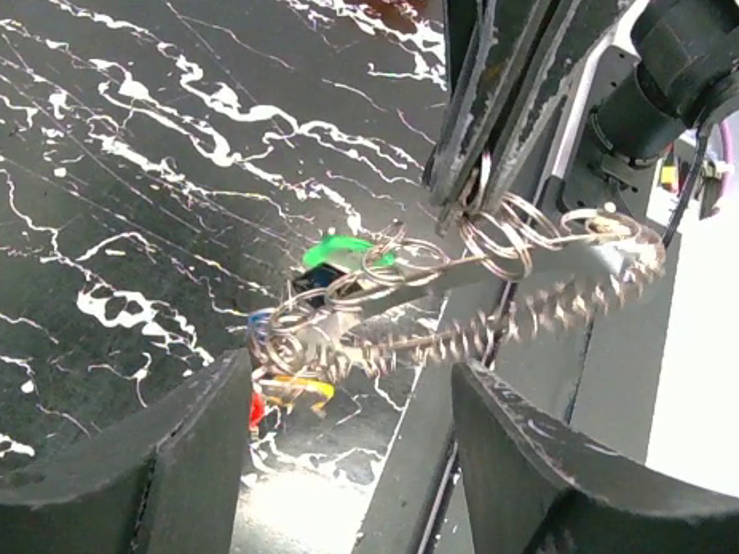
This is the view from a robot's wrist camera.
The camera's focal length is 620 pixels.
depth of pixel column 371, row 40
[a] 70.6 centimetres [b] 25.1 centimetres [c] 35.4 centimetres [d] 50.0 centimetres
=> d
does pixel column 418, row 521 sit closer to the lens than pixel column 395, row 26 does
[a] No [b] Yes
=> b
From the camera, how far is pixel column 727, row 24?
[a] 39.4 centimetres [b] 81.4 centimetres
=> a
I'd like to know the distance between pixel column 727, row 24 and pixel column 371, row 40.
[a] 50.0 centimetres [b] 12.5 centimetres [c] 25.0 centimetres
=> c
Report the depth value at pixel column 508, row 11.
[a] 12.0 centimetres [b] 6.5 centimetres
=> a
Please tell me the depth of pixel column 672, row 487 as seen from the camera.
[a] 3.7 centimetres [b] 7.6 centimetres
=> b
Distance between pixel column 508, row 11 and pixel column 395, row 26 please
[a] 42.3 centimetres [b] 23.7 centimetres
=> a
